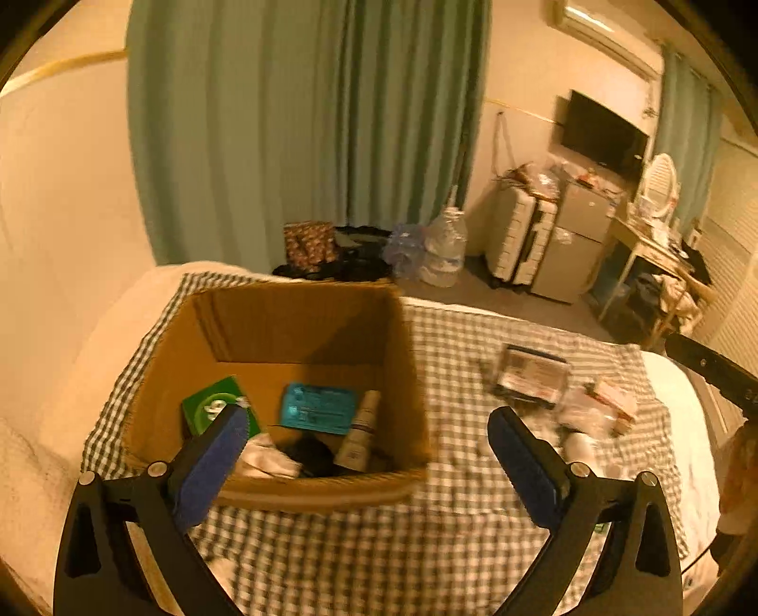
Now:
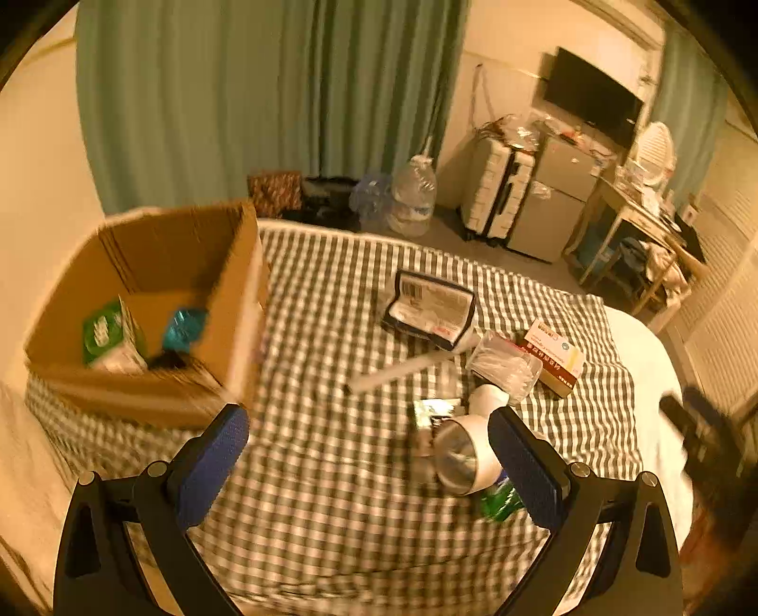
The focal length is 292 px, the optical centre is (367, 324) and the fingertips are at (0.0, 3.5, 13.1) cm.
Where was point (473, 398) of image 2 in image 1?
[568, 446]
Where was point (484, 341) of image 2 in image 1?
[568, 397]
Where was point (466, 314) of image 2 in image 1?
[561, 379]
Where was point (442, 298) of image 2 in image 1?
[543, 368]
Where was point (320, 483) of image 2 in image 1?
[472, 533]
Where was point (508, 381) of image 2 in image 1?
[590, 428]
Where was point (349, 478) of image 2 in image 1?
[492, 524]
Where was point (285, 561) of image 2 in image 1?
[451, 604]
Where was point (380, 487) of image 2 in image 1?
[516, 526]
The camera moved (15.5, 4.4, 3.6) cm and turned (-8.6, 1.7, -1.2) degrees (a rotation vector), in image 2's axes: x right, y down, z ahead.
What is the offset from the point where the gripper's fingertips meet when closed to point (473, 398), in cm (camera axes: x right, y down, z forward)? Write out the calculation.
Match in image 1: (568, 446)
Lens distortion: too large to triangulate
Depth ≈ 30.4 cm
Right of the camera ≈ 11.8 cm
Down from the camera ≈ 8.3 cm
From the fingertips = (right, down, depth) - fingertips = (11.8, 8.3, 30.4) - (0.0, 3.5, 13.1) = (11.8, 4.8, 17.3) cm
Is that point where the fingertips would close? no
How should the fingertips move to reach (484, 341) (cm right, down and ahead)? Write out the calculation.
Match in image 1: (568, 397)
Lens distortion: too large to triangulate
Depth ≈ 33.0 cm
Right of the camera ≈ 14.0 cm
Down from the camera ≈ 2.0 cm
From the fingertips = (right, down, depth) - fingertips = (14.0, 2.0, 33.0) - (0.0, 3.5, 13.1) = (14.0, -1.5, 19.9) cm
Is that point where the fingertips would close? no
